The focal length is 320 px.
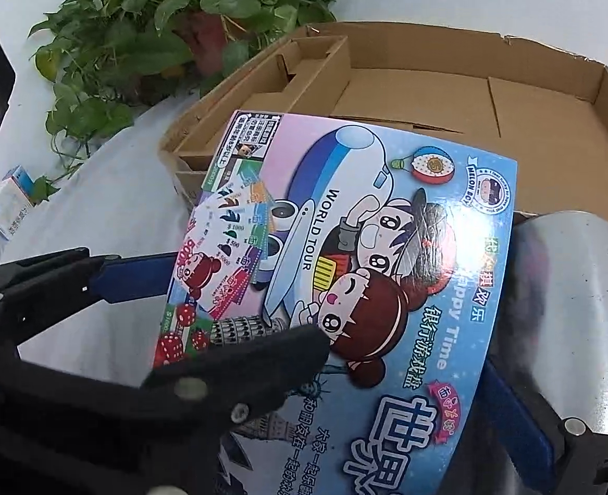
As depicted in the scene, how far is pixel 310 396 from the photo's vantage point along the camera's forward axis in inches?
3.67

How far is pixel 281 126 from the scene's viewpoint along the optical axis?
0.398 ft

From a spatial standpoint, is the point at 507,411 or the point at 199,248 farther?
the point at 199,248

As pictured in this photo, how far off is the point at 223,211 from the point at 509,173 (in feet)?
0.349

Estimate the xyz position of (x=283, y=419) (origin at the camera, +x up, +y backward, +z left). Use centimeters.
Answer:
(-5.5, -9.3, 0.8)

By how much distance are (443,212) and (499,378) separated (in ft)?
0.185

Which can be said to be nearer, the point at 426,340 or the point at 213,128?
the point at 426,340

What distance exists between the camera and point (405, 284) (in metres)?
0.095

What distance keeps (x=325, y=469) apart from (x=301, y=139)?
117mm

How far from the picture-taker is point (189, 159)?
0.196 metres

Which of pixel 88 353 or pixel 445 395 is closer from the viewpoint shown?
pixel 445 395

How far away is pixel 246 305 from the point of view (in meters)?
0.105

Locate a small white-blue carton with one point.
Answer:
(8, 208)

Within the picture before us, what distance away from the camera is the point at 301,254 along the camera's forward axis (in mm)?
106

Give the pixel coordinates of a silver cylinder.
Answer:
[573,310]

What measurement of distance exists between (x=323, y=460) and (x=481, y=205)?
10.0 centimetres

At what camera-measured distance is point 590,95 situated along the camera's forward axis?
0.258m

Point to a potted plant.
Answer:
[193, 7]

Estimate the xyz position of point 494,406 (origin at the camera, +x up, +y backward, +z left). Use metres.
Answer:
(-0.048, -0.074, -0.056)

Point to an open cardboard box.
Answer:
(469,101)

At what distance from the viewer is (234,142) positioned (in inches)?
4.92
